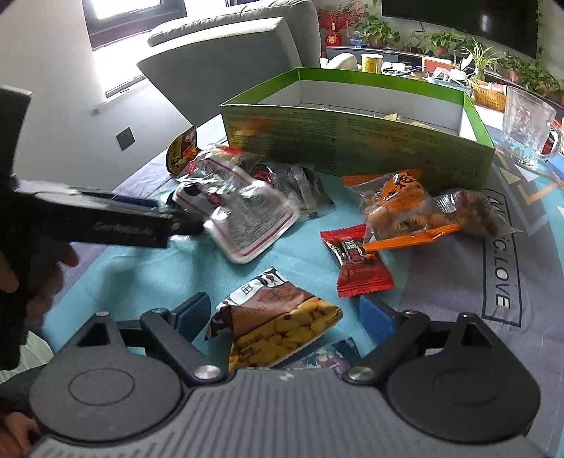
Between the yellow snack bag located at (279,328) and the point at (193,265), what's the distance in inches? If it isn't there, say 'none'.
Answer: Straight line: 3.9in.
